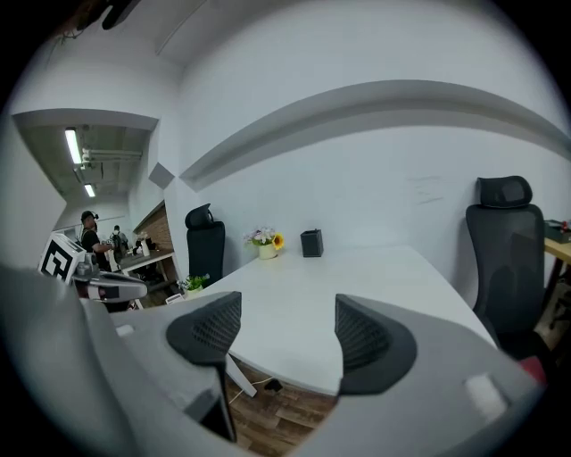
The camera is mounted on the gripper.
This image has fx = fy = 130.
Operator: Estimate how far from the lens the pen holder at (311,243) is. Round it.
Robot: 0.62 metres
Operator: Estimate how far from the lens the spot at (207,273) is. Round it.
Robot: 0.85 metres
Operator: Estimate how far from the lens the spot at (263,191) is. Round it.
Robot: 0.80 metres
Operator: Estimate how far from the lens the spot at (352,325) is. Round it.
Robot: 0.06 metres
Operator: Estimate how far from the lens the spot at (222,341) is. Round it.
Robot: 0.06 metres
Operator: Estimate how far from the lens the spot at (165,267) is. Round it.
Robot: 1.97 metres
